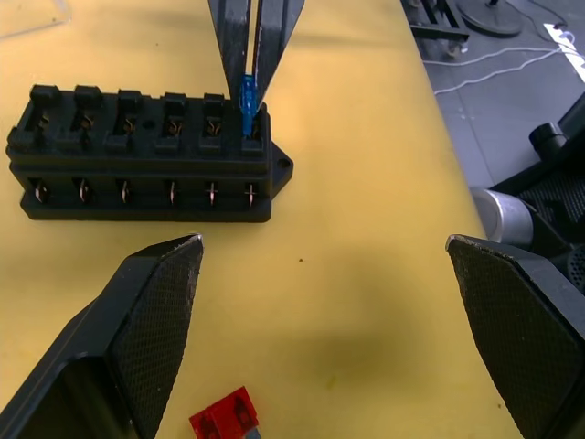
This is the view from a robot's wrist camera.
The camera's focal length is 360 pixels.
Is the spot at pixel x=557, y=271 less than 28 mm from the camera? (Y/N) N.
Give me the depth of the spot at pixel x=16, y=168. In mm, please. 124 mm.
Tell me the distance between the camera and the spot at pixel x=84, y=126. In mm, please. 134 mm.
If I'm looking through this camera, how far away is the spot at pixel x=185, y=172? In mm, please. 130 mm.
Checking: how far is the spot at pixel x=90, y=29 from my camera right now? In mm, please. 211 mm.
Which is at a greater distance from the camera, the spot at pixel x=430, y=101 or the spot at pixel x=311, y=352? The spot at pixel x=430, y=101.
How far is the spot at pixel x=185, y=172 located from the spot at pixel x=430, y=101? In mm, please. 150 mm.
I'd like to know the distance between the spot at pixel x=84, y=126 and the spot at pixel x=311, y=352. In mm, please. 117 mm.
